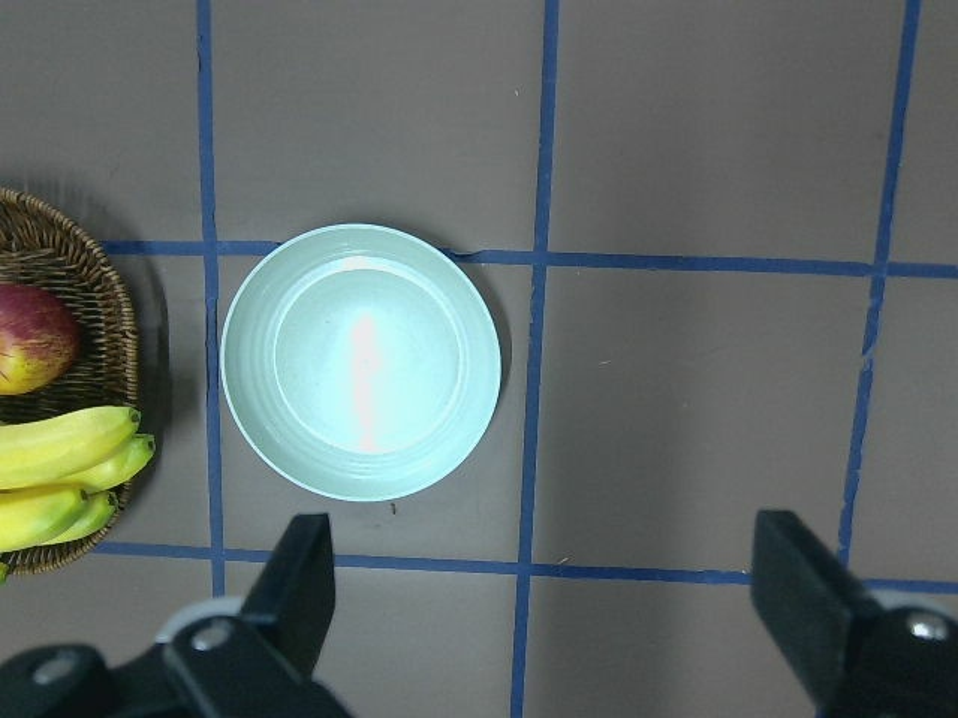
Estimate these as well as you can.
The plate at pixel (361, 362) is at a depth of 512 mm.
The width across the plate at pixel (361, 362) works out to 200 mm.
